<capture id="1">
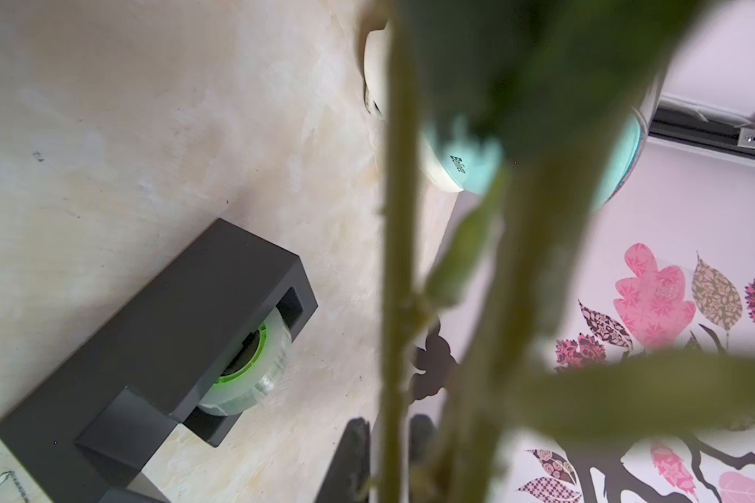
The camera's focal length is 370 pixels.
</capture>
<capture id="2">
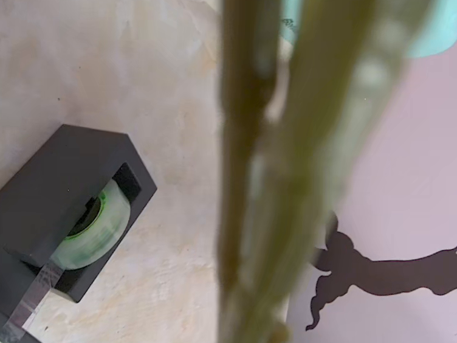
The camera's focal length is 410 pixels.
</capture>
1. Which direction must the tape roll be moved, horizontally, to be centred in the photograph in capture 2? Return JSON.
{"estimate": "right"}
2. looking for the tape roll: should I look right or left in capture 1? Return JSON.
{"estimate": "left"}
